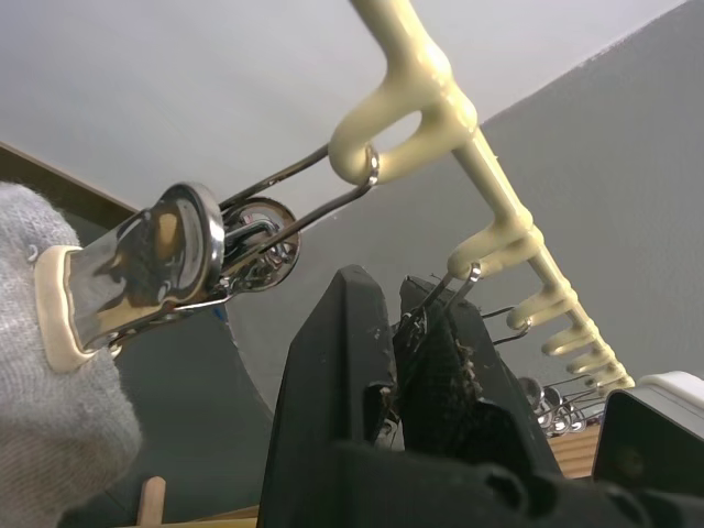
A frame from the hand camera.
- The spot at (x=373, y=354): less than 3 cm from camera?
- no
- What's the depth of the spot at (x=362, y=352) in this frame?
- Roughly 6.8 cm.
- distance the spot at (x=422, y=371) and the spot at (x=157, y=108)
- About 75.9 cm.
